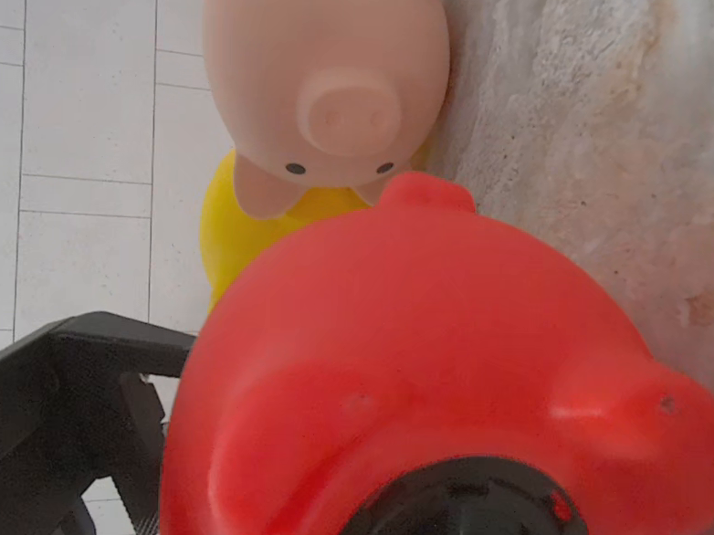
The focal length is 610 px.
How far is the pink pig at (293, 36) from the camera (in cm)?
23.2
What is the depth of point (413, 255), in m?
0.097
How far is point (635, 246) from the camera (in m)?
0.149
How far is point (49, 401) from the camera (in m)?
0.178
